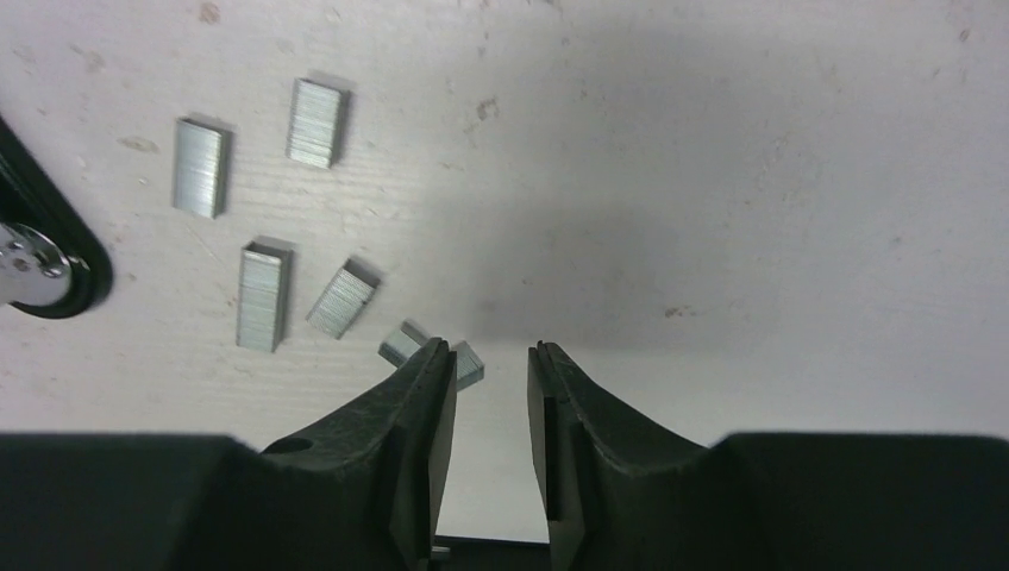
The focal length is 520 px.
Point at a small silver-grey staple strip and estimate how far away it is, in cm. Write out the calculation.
Pixel: (268, 252)
Edge pixels: (257, 349), (268, 237)
Apparent size = √((268 − 257)² + (349 − 237)²) = 113 px
True size ≈ 3.8 cm
Distance = focal length × true size ÷ apparent size = 520 × 3.8 ÷ 113 = 17.5 cm
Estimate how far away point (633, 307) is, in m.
0.174
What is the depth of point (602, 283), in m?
0.170
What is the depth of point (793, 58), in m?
0.140
